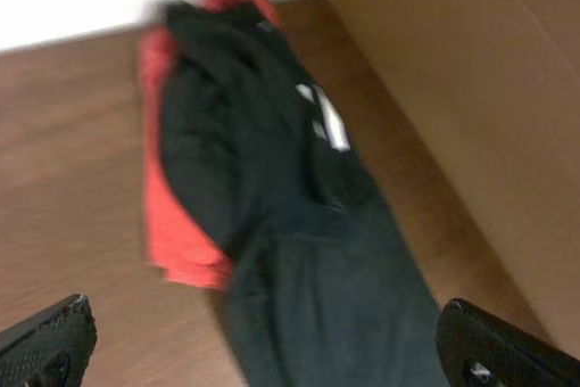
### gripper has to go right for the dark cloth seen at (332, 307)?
Yes.

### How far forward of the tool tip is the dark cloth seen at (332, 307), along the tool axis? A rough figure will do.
Approx. 9in.

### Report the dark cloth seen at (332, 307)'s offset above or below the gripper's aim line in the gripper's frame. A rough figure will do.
8in down.

